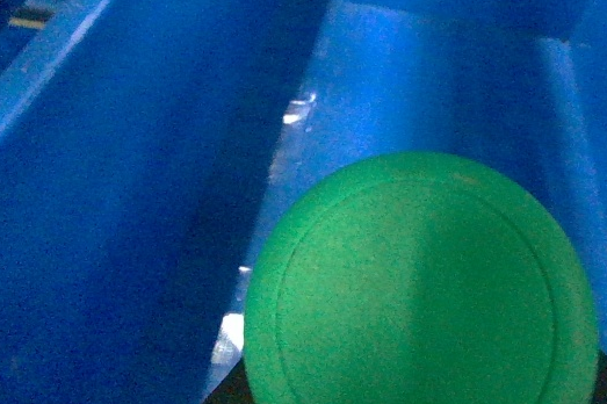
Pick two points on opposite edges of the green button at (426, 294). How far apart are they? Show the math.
Actual size ≈ 4.9 cm
Edges: (247, 294), (592, 294)
Size in the image = 592 - 247 = 345 px
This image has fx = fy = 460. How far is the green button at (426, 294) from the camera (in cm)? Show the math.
Depth = focal length * actual size / size in the image = 460 * 4.9 / 345 = 6.5 cm
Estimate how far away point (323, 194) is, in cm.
7.0
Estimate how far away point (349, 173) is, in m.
0.07
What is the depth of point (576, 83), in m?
0.46
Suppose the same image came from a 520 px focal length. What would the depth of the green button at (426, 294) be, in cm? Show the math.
Depth = focal length * actual size / size in the image = 520 * 4.9 / 345 = 7.4 cm
